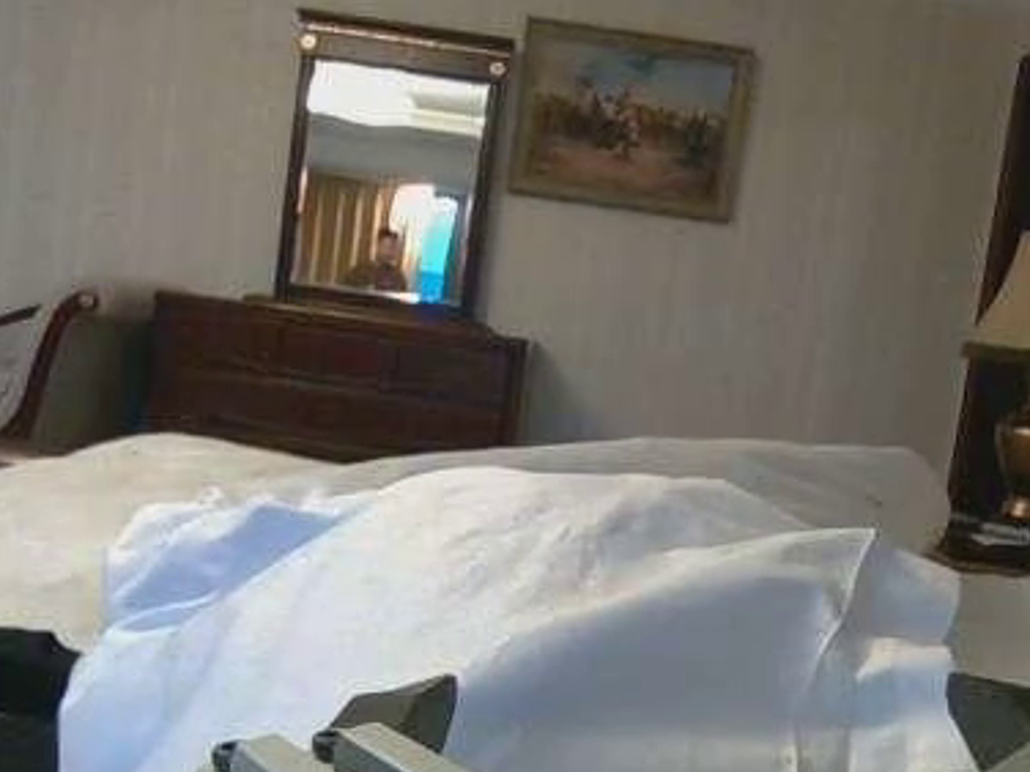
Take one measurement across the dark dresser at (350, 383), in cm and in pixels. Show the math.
True span ≈ 111.4 cm
Endpoints: (155, 369), (519, 396)
Span in pixels = sqrt((519 - 155)^2 + (396 - 369)^2) = 365 px
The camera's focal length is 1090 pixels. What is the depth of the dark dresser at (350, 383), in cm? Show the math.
Depth = focal length * true span / span in pixels = 1090 * 111.4 / 365 = 332.7 cm
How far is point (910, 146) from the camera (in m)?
3.812
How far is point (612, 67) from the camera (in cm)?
374.1
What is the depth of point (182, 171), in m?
3.723
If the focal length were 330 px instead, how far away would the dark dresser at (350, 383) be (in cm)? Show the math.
Depth = focal length * true span / span in pixels = 330 * 111.4 / 365 = 100.7 cm
